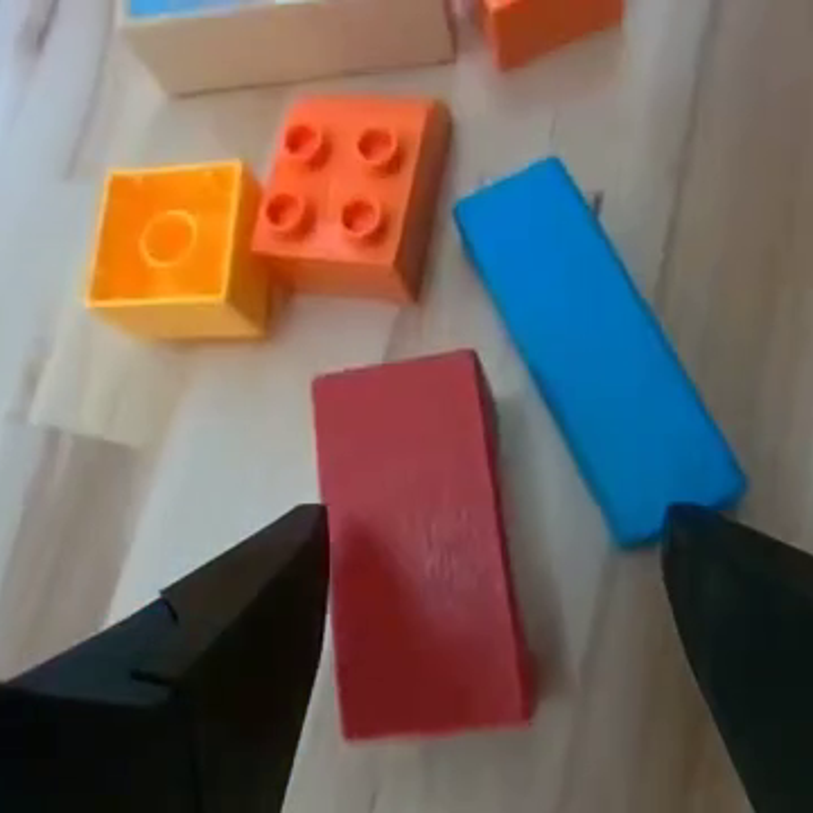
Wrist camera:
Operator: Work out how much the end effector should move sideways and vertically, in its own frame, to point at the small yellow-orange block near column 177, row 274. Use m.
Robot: 0.061 metres left, then 0.031 metres up
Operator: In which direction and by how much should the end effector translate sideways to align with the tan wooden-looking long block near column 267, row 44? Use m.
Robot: 0.048 metres left
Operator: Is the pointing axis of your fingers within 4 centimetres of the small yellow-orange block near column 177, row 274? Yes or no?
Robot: no
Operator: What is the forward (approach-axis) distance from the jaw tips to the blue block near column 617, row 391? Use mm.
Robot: roughly 30 millimetres
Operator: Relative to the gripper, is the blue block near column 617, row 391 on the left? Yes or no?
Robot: no
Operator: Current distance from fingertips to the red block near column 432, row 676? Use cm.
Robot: roughly 2.3 centimetres
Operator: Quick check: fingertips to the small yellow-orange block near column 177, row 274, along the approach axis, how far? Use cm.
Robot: roughly 5.4 centimetres
